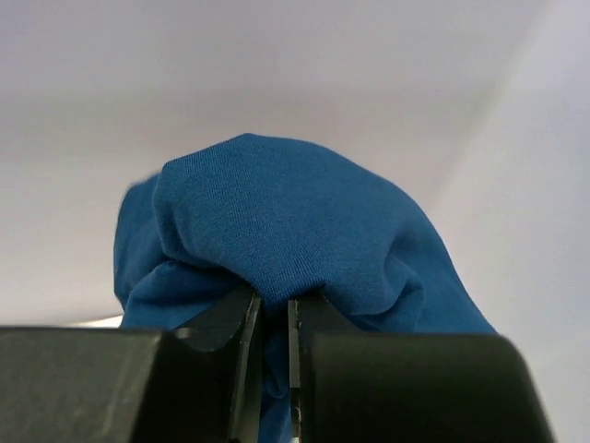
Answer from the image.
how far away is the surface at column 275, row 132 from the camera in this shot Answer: 374mm
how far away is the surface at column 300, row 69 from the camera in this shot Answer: 327mm
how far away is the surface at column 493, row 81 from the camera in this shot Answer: 375mm
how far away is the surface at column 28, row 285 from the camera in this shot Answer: 449mm
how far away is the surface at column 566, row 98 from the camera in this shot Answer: 311mm
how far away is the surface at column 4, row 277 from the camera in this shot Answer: 425mm
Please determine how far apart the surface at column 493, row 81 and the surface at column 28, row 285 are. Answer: 594mm
